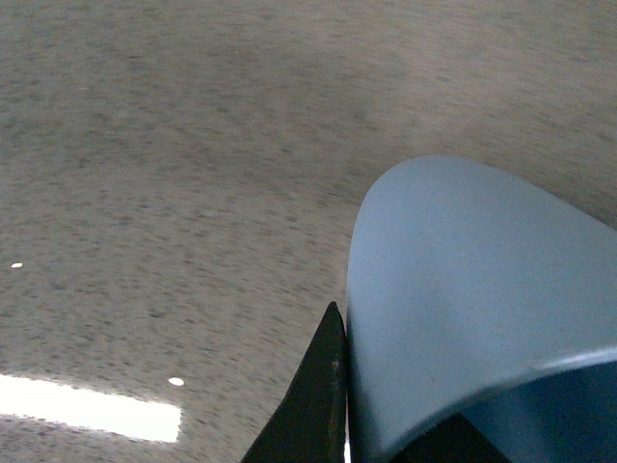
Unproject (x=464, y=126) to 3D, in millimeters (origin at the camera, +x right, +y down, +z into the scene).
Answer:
(93, -65, 227)

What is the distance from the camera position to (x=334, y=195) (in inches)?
8.86

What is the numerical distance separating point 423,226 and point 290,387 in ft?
0.147

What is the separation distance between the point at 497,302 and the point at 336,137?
0.180m

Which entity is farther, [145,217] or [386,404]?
[145,217]

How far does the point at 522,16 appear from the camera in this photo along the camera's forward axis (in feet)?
0.757

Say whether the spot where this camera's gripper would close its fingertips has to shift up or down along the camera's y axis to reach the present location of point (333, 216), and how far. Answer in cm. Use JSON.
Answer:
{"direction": "up", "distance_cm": 3.3}

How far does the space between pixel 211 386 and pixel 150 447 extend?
0.050 m

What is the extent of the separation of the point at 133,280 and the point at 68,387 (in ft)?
0.238

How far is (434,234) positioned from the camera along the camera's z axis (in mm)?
82

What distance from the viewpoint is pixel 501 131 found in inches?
8.90

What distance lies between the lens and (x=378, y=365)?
7.0cm

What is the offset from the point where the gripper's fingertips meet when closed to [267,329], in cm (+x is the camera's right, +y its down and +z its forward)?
(-3.2, 3.1, 11.9)

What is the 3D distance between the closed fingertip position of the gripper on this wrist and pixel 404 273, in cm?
2.9

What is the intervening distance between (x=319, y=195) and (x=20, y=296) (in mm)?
186

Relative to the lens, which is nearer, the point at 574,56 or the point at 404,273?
the point at 404,273

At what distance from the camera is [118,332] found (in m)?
0.222

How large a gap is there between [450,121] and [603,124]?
0.293 feet

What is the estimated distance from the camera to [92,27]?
0.775 feet

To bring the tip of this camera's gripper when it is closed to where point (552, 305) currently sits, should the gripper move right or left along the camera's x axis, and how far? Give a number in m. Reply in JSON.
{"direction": "right", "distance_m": 0.028}

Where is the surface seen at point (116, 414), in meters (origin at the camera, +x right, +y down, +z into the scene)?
(-0.111, 0.102, 0.221)

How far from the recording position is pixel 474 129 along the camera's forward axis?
0.226m

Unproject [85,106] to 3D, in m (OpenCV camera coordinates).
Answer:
(-0.135, -0.080, 0.232)

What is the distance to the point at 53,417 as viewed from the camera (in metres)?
0.221
